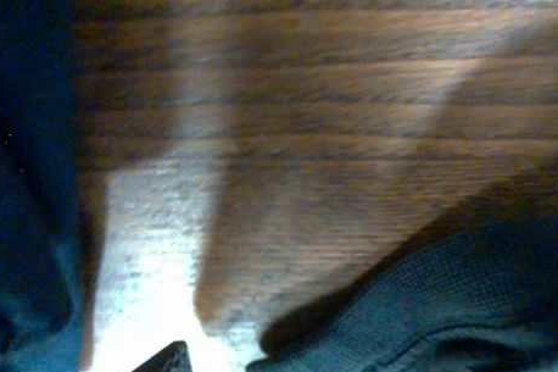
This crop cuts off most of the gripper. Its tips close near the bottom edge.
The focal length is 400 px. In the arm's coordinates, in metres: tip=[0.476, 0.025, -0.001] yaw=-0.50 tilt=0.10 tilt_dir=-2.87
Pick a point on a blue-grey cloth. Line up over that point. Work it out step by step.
Blue-grey cloth: pixel (6, 296)
Going straight down, the gripper lands at: (317, 354)
Gap right in the image: about -0.062 m
Gap up in the image: about 0.023 m
Image right, in the arm's axes = (cos(yaw), sin(yaw)) = (cos(-0.50), sin(-0.50)) = (0.878, -0.479)
Image up, in the arm's axes = (-sin(yaw), cos(yaw)) = (0.479, 0.878)
Move = gap right * image right + gap up * image up = -0.062 * (0.878, -0.479) + 0.023 * (0.479, 0.878) = (-0.043, 0.050) m
Goal = tip + move = (0.476, 0.025) + (-0.043, 0.050) = (0.433, 0.075) m
Length of the move = sqrt((-0.043)^2 + 0.050^2) = 0.066 m
Lined up before the move (within 0.02 m)? 0.066 >= 0.02, so no
